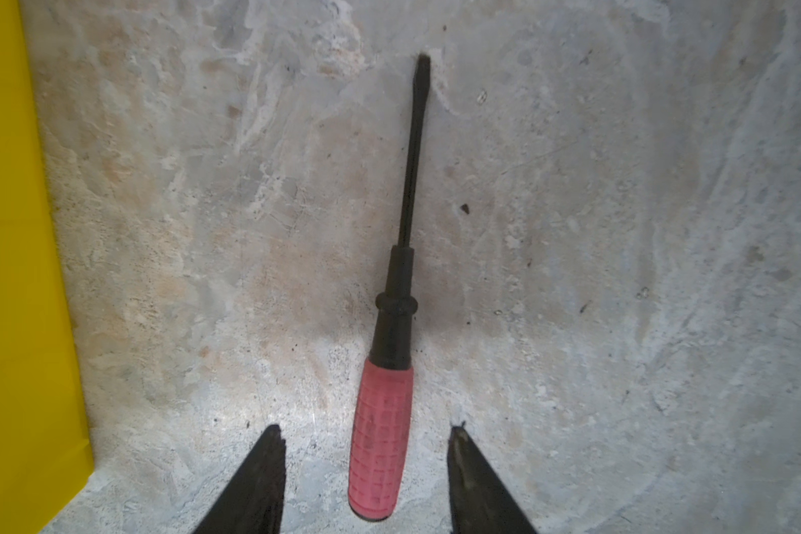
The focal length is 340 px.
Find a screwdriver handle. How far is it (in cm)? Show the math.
Location: (382, 416)
Opposite edges: (351, 437), (407, 444)
Apparent size = √((407 - 351)² + (444 - 437)²) = 56 px
Real size ≈ 2.2 cm
Distance from the camera = focal length · real size / apparent size = 340 · 2.2 / 56 = 13.4 cm
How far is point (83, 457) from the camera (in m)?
0.147
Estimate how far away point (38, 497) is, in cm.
12.5
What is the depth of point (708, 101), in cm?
12.4
